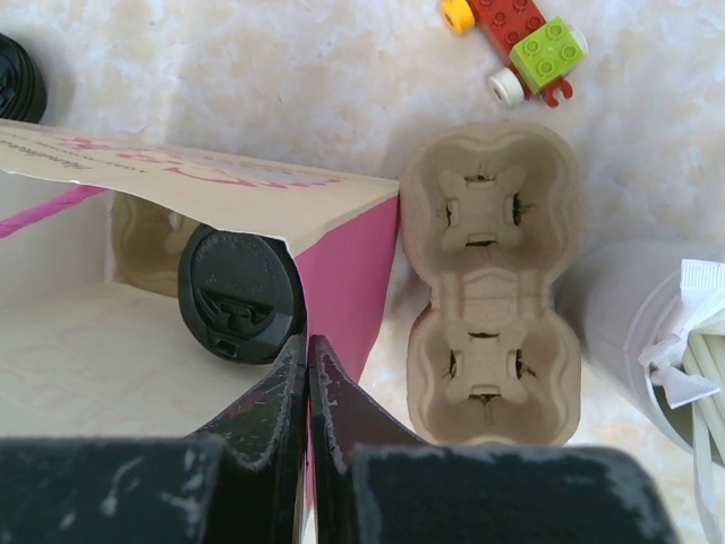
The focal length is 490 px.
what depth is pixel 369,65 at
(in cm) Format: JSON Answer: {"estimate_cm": 38.0}
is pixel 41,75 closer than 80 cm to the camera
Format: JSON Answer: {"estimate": true}
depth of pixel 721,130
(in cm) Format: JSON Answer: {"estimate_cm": 35.9}
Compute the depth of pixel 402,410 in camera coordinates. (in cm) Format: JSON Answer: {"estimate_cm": 40.1}
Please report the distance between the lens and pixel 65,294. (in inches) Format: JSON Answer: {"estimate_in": 12.2}
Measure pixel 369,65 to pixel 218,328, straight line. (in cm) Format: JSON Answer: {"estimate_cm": 23.9}
